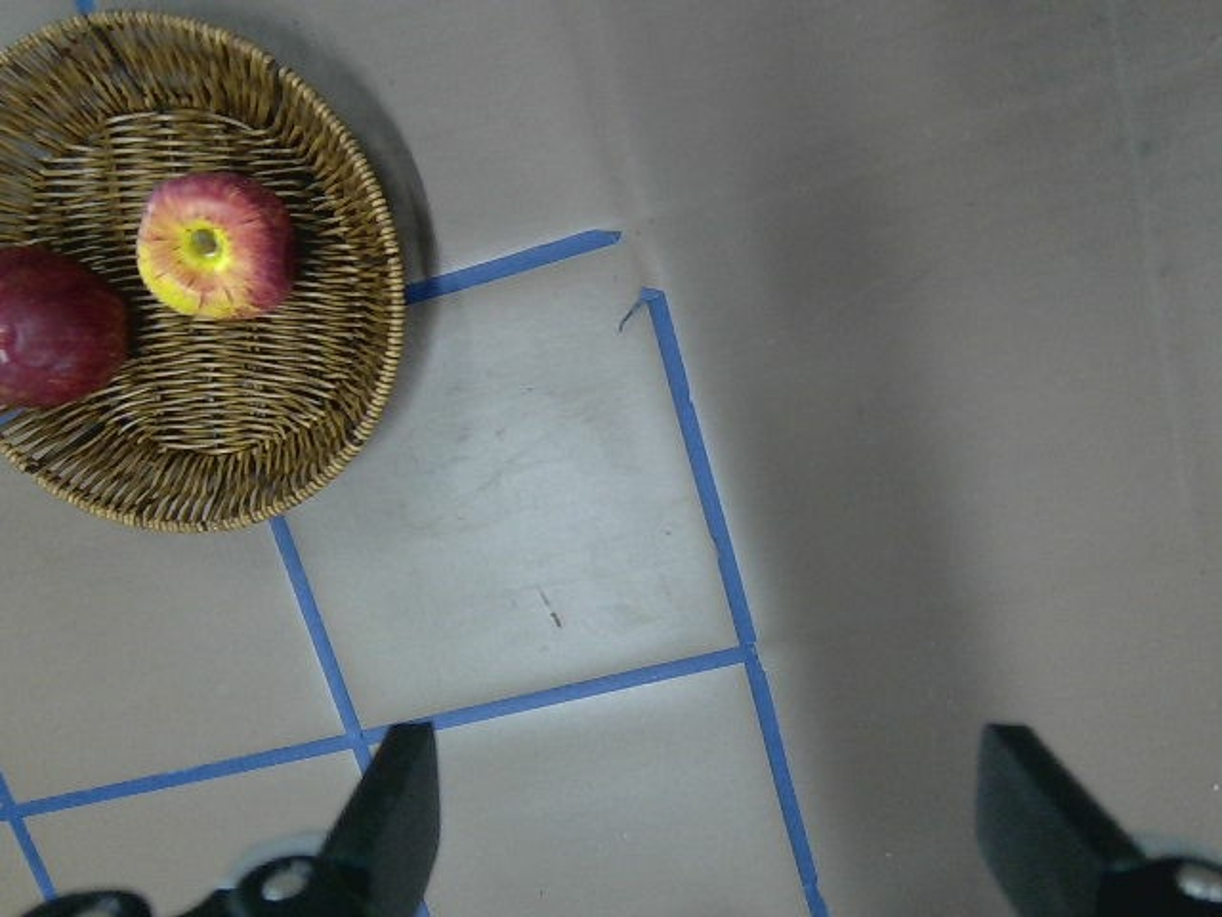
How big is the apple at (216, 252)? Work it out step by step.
True span ~ 6.5 cm
Endpoints: (216, 172), (216, 318)
Apparent span = 318 - 172 = 146 px
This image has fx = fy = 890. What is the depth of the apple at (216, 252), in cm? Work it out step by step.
Depth = focal length * true span / apparent span = 890 * 6.5 / 146 = 39.6 cm
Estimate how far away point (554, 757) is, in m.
0.52
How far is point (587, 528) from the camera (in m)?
0.49
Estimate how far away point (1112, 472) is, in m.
0.46
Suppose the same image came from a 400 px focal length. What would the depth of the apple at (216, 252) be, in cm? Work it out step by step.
Depth = focal length * true span / apparent span = 400 * 6.5 / 146 = 17.8 cm
